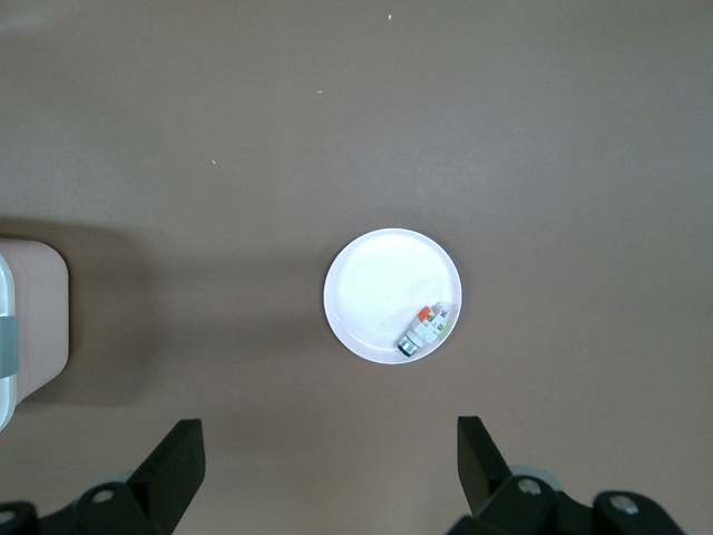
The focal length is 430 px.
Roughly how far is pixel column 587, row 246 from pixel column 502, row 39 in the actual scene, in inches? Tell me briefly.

Taking depth into account, pixel column 587, row 246 and pixel column 502, row 39 are 11.6 in apart.

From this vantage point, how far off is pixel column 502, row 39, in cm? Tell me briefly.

Looking through the camera, pixel column 502, row 39 is about 54.9 cm away.

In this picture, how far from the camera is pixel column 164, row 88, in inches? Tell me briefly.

From the lens, pixel column 164, row 88 is about 22.0 in away.

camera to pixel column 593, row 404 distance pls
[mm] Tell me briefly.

In this image, the depth of pixel column 593, row 404 is roughly 612 mm.

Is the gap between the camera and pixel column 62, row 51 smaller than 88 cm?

yes

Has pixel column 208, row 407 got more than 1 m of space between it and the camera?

no

